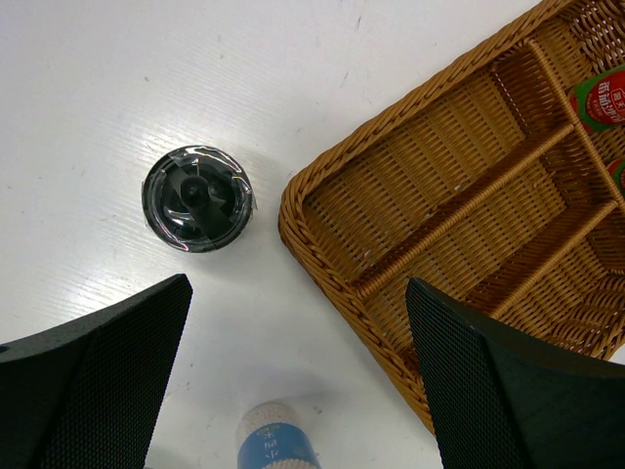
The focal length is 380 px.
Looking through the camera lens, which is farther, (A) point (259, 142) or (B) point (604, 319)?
(B) point (604, 319)

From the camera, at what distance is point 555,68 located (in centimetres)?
38.6

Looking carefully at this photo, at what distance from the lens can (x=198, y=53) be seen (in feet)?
1.03

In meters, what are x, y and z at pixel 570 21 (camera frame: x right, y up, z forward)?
(0.264, 0.219, 0.385)

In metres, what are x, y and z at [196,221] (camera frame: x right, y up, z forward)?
(-0.063, 0.009, 0.212)

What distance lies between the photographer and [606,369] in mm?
63

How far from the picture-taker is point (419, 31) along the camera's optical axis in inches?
14.10

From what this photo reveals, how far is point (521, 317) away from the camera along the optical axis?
375 mm

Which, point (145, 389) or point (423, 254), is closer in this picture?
point (145, 389)

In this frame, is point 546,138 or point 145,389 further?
point 546,138

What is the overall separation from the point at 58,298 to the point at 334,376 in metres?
0.24

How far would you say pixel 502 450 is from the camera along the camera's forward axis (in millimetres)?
75

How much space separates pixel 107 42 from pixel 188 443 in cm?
33.3

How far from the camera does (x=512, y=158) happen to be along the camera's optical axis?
13.69 inches

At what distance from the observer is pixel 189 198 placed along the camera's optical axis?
0.18 meters

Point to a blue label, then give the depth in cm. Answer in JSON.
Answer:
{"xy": [278, 443], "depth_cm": 26.5}

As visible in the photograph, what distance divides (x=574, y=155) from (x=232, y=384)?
14.66 inches

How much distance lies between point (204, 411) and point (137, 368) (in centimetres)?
24.1
